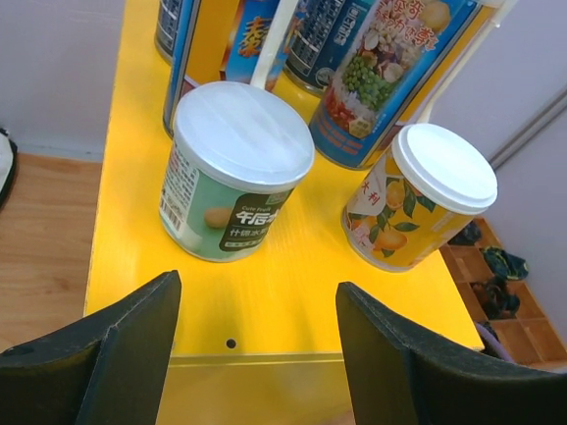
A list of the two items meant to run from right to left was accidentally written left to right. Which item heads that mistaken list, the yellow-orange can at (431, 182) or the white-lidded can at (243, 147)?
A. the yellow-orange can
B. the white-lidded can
B
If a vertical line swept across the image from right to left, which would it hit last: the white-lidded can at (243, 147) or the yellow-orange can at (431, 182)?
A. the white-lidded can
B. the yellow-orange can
A
